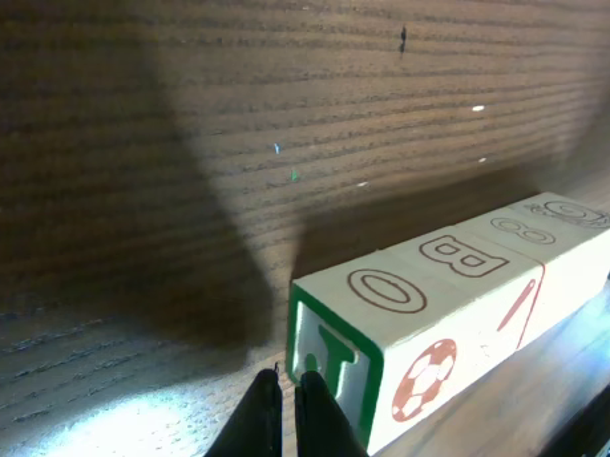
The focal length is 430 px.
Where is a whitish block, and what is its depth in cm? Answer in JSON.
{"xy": [568, 234], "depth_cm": 12.6}
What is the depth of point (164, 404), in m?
0.09
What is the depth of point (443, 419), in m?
0.19
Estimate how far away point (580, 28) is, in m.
0.13
